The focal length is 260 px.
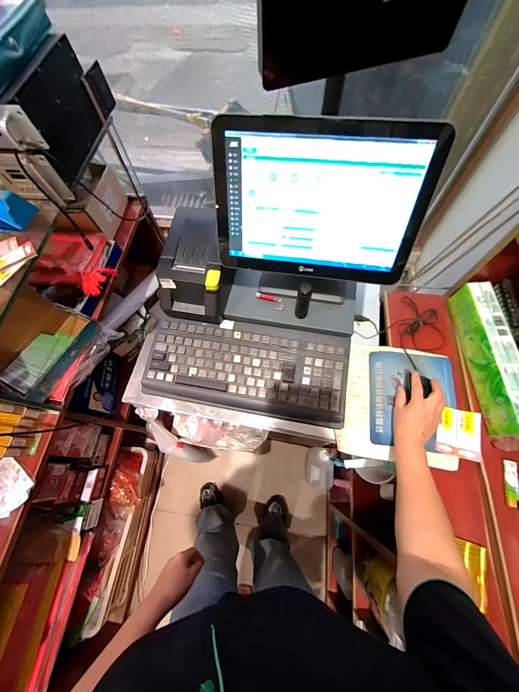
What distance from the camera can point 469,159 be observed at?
70.6 centimetres

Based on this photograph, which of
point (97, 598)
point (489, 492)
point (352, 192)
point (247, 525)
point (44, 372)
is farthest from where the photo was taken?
point (247, 525)

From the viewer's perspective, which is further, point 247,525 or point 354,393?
point 247,525

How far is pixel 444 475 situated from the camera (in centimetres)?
51.2

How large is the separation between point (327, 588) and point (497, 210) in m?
1.32

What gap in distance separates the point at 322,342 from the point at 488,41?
32.29 inches

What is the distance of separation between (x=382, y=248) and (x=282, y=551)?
0.80 meters

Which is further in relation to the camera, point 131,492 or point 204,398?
point 131,492

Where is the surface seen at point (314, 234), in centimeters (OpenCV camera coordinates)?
(8.5, -17.3, 40.2)

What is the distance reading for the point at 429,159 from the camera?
0.32 metres

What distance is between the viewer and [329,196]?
36.6 centimetres

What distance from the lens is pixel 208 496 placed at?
112.1 cm

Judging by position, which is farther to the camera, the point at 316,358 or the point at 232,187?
the point at 316,358

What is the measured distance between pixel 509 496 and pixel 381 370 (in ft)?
1.01

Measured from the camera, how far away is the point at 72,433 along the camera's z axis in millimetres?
722

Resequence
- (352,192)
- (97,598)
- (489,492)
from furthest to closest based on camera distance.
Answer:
(97,598)
(489,492)
(352,192)

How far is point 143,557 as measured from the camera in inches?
43.65

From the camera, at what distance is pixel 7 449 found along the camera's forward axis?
0.54 meters

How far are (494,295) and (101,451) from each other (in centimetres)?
119.1

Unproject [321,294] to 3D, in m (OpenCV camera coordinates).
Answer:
(0.126, -0.104, 0.525)

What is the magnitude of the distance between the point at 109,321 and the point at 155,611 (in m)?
0.78

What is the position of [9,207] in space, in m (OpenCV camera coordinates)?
(-0.477, -0.264, 0.500)

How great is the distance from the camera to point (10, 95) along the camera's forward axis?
429mm
